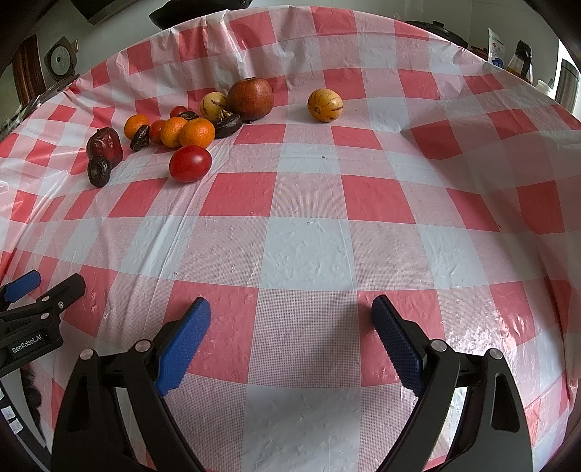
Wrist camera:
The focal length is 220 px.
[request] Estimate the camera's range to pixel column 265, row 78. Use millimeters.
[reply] ~264 mm.
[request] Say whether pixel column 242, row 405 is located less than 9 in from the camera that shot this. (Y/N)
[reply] Y.
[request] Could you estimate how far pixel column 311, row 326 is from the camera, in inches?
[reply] ~4.4 in.
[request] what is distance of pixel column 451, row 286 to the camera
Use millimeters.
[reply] ~122 mm.
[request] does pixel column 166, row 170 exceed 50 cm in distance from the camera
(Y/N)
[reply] N.
